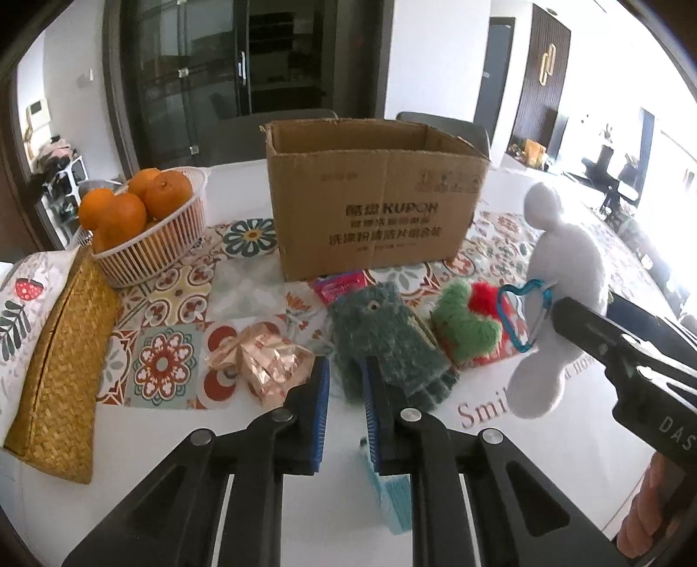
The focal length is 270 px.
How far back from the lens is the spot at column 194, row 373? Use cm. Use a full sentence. The range from the camera to the spot at column 194, row 373 is 22.3 cm.
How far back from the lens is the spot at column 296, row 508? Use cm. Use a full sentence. The range from the camera to the spot at column 296, row 508 is 15.5 cm.
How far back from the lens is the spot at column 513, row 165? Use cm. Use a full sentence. The range from the camera to the spot at column 513, row 165 is 207.5 cm.
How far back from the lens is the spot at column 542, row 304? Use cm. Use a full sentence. The range from the camera to the spot at column 542, row 304 is 11.1 cm.
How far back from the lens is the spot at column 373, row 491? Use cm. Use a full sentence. The range from the camera to the spot at column 373, row 491 is 16.7 cm.
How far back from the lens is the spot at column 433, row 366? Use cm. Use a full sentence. The range from the camera to the spot at column 433, row 366 is 20.4 cm.
